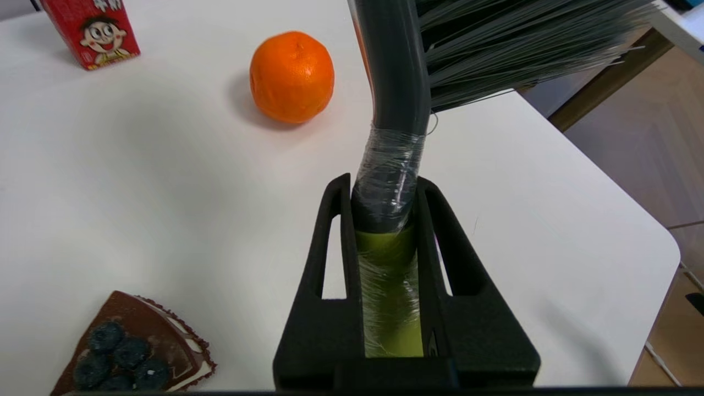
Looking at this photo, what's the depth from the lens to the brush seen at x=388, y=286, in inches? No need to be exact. 4in.
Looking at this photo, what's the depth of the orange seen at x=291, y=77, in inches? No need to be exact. 11in.
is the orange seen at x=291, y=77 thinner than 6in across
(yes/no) Yes.
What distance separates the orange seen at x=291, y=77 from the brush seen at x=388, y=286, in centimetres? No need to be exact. 22cm.
